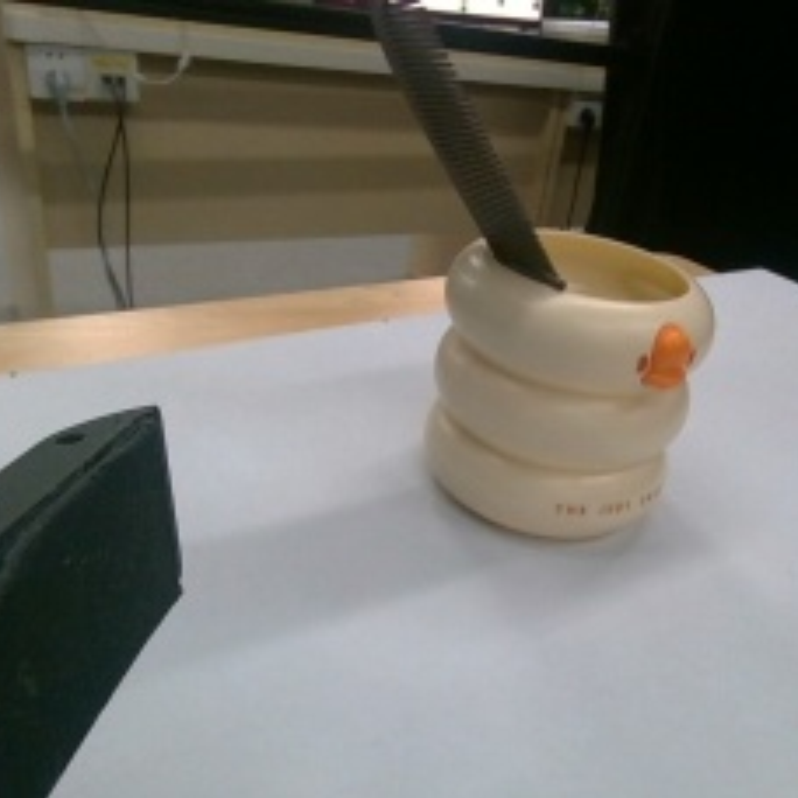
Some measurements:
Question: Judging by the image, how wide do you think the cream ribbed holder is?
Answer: Around 0.098 m

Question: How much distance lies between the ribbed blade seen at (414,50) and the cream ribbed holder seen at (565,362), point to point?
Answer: Around 0.109 m

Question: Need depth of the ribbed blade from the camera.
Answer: Around 0.229 m

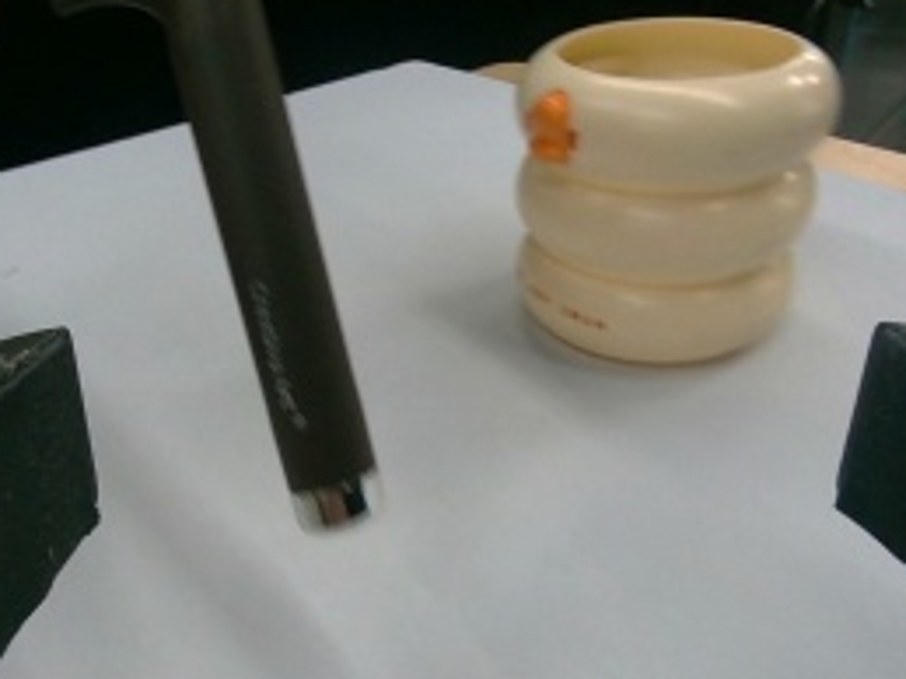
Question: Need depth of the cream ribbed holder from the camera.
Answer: Around 0.218 m

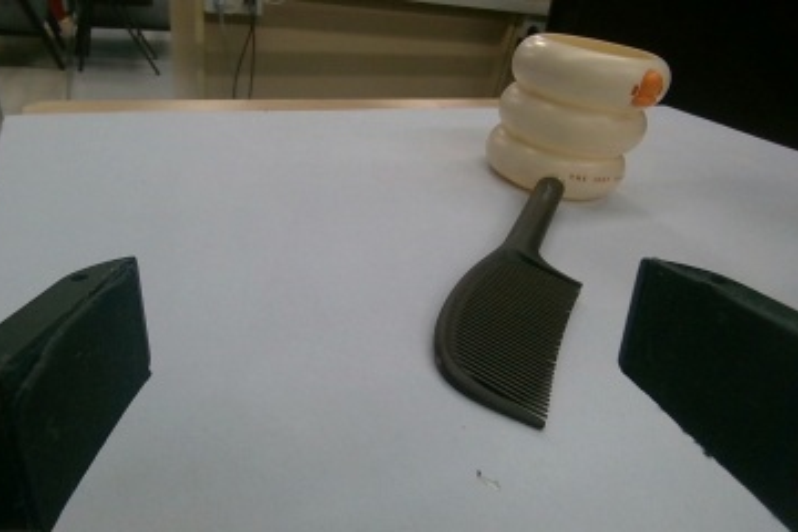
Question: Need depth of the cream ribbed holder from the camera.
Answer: Around 0.306 m

